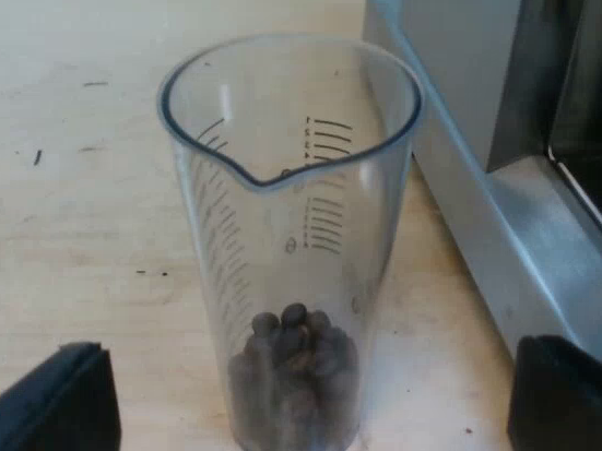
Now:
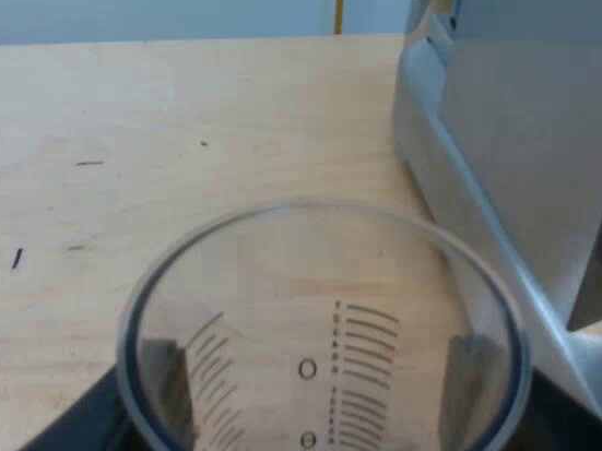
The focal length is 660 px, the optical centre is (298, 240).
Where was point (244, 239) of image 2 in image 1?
[225, 58]
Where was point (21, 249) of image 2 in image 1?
[40, 151]
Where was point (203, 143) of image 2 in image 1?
hidden
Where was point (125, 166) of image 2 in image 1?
[127, 86]
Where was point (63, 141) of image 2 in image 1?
[71, 66]
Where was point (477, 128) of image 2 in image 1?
[426, 27]
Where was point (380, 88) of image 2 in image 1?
[355, 20]
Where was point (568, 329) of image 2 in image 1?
[486, 171]
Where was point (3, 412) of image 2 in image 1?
[36, 267]
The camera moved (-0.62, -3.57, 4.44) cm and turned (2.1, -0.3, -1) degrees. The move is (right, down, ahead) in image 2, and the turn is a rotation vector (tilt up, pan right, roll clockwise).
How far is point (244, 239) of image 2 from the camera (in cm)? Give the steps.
Same point in image 1: (225, 58)
Lens distortion: small
With the camera's turn undone = (225, 58) rotated by (-2.1, 0.3, 1) degrees = (232, 83)
Disparity in y = 83 - 239 = -156 px
Pixels from centre = 83 - 240 = -157 px
Depth = (focal length · move down - pixels from centre · move ahead) / disparity = (660 · (-3.57) - (-157) · 4.44) / (-156) = (-2356.2 - (-697.08)) / (-156) = -1659.12 / (-156) = 10.6 cm
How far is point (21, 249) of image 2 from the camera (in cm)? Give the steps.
Same point in image 1: (40, 151)
Lens distortion: small
With the camera's turn undone = (40, 151) rotated by (-2.1, 0.3, 1) degrees = (46, 171)
Disparity in y = 171 - 249 = -78 px
Pixels from centre = 171 - 240 = -69 px
Depth = (focal length · move down - pixels from centre · move ahead) / disparity = (660 · (-3.57) - (-69) · 4.44) / (-78) = (-2356.2 - (-306.36)) / (-78) = -2049.84 / (-78) = 26.3 cm
